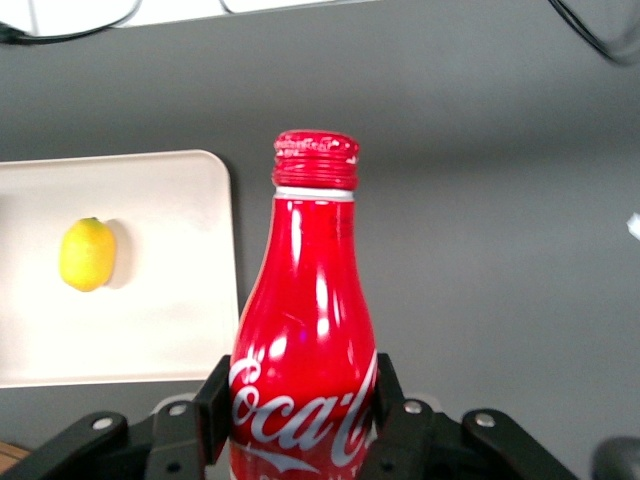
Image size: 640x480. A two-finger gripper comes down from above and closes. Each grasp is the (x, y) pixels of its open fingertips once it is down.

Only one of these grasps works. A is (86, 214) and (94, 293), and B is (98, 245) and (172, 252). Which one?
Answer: A

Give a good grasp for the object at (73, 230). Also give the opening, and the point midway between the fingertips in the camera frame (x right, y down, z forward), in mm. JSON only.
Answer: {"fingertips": [[55, 252], [129, 257]], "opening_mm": 85, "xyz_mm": [-263, 17, 432]}

